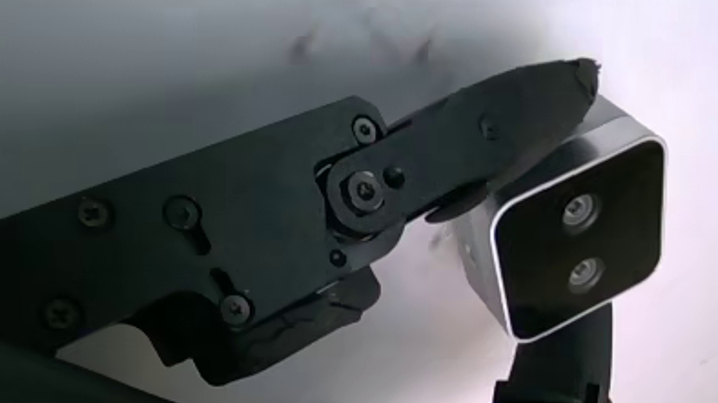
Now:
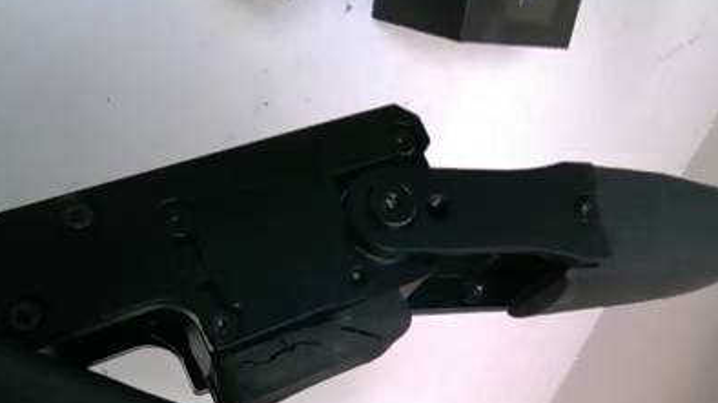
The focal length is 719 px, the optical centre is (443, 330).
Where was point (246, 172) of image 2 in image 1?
on the gripper
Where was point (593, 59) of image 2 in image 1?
out of view
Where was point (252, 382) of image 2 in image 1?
on the gripper
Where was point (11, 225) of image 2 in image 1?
on the gripper
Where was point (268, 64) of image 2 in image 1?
out of view
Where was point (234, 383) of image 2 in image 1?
on the gripper
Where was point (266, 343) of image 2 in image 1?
on the gripper
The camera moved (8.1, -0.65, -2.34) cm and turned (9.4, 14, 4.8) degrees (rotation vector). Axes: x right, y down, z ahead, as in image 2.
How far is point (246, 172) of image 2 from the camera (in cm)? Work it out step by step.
Same point in image 1: it moves with the camera, so can't triangulate
Depth ~ 8.2 cm
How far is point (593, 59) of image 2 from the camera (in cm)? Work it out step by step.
Same point in image 1: out of view, so can't triangulate
Depth ~ 39.5 cm
